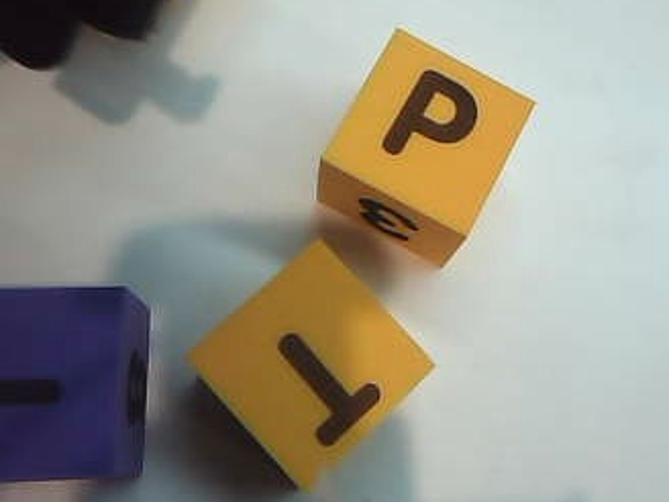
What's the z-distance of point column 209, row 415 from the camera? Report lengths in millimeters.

309 millimeters, roughly.

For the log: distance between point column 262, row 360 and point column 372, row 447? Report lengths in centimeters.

It's about 6.5 centimeters.

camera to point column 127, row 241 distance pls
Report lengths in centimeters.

It's 31.9 centimeters away.

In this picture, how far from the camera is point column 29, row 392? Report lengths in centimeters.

Estimated at 25.9 centimeters.

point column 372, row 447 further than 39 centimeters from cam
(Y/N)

N.

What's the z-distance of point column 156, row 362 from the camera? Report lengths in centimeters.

Roughly 31.2 centimeters.

